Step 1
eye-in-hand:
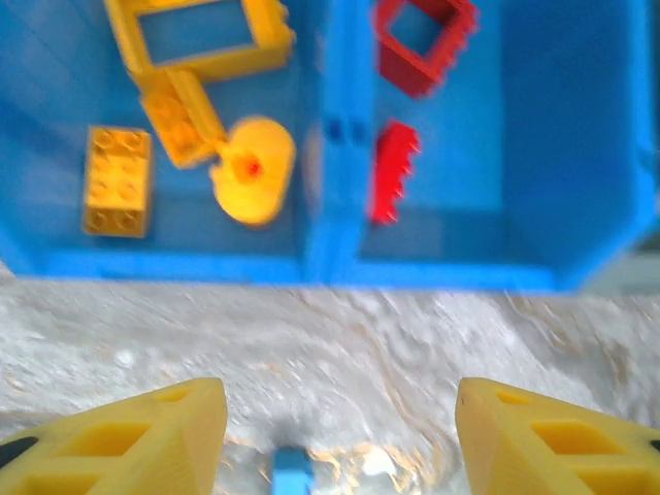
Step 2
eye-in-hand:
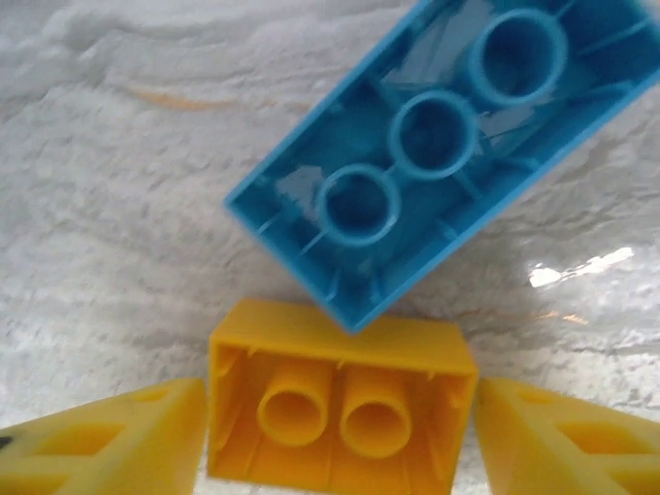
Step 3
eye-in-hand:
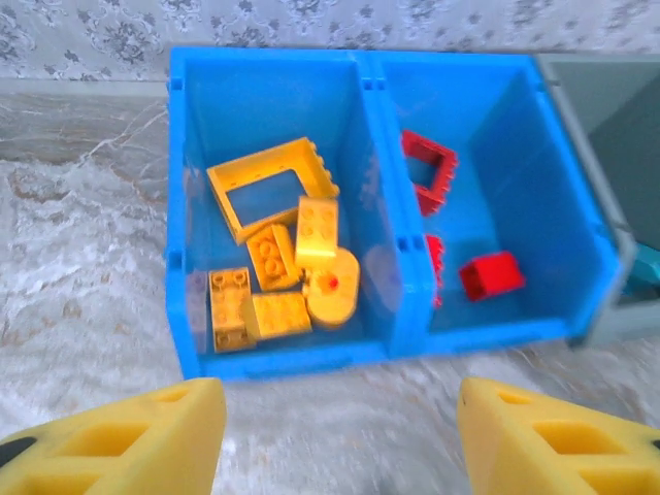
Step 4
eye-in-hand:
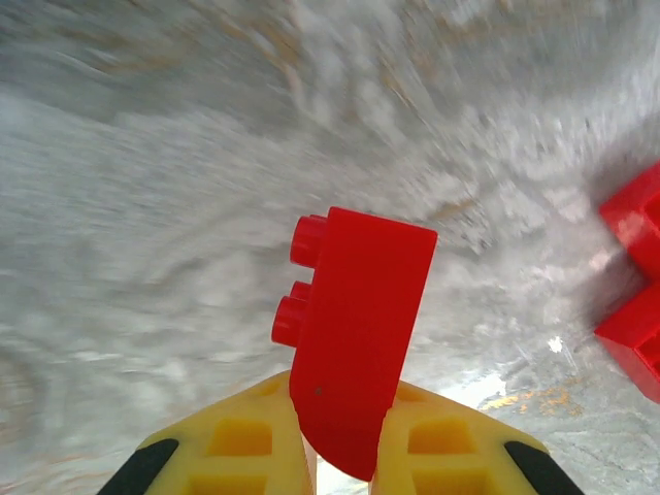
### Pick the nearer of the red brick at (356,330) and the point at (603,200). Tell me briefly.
That's the red brick at (356,330).

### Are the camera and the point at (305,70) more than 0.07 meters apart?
Yes

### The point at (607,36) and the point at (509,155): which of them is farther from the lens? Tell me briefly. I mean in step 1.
Probably the point at (509,155).

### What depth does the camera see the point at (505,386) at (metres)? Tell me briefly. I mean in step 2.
Approximately 0.083 meters.

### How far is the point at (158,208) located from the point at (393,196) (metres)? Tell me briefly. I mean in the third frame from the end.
Roughly 0.056 meters.

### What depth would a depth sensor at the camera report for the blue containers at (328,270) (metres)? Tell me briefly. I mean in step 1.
The depth is 0.208 meters.

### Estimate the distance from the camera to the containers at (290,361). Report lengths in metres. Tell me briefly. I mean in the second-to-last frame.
0.280 meters from the camera.

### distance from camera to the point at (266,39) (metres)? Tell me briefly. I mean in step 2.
Its depth is about 0.081 meters.

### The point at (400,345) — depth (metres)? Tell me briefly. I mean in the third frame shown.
I'd estimate 0.284 meters.

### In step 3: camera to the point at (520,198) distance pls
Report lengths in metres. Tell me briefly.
The point at (520,198) sits about 0.367 meters away.

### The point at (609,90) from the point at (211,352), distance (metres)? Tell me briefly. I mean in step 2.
Around 0.077 meters.

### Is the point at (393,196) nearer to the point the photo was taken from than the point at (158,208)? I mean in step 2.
Yes

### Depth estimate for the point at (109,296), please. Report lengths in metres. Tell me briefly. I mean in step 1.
It's roughly 0.253 meters from the lens.

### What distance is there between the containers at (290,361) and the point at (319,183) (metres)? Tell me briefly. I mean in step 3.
Looks like 0.173 meters.

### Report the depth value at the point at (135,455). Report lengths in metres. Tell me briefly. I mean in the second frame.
Looks like 0.061 meters.

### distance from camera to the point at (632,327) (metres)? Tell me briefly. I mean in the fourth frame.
0.129 meters or so.

